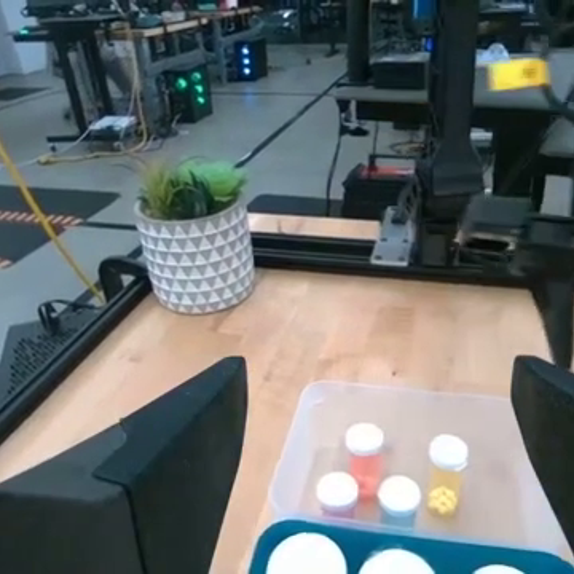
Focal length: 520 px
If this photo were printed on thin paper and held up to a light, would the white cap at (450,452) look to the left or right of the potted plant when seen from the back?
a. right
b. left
b
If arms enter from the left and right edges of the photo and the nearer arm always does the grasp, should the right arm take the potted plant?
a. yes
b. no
b
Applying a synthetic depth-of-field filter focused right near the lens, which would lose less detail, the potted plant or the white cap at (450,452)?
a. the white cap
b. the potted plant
a
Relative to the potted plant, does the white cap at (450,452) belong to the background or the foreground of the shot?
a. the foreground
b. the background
a
